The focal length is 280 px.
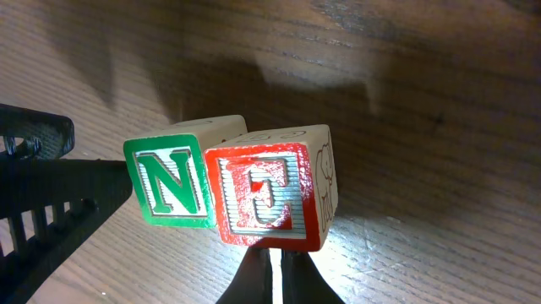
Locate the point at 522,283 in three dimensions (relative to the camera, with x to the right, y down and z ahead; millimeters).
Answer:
(78, 41, 84)

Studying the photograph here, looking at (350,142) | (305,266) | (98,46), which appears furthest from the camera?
(98,46)

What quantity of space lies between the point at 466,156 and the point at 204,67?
0.299 feet

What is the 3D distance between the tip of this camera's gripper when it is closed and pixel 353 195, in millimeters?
36

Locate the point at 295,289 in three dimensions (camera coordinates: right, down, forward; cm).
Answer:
(0.6, 2.9, 5.8)

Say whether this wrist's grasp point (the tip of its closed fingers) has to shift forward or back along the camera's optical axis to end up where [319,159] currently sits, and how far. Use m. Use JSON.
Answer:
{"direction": "back", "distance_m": 0.021}

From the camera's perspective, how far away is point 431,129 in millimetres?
81

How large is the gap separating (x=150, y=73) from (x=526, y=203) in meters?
0.135

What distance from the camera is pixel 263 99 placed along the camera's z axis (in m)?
0.097

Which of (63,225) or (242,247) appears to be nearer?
(63,225)

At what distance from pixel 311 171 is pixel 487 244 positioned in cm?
6.5

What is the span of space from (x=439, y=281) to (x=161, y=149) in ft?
0.331

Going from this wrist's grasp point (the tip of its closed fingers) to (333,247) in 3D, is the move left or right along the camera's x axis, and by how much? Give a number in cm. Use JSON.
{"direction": "right", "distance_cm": 2.5}

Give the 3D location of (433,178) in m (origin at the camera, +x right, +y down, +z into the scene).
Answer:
(0.051, 0.009, 0.084)

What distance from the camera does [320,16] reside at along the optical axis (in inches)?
3.28

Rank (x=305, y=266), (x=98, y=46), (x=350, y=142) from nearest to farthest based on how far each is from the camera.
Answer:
1. (x=305, y=266)
2. (x=350, y=142)
3. (x=98, y=46)

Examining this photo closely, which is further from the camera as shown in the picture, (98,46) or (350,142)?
(98,46)

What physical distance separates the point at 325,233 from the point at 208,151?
0.127ft

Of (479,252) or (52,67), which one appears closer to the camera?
(479,252)

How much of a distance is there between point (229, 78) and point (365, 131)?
0.167ft

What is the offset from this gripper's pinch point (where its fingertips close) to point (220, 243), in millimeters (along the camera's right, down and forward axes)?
(-21, 7, 29)

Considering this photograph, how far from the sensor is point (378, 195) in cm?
9.2

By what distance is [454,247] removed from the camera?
8.8 centimetres

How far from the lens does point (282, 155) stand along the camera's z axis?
0.067 m

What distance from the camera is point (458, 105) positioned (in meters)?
0.077

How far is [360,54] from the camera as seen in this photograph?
3.24 inches

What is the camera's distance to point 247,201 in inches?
2.90
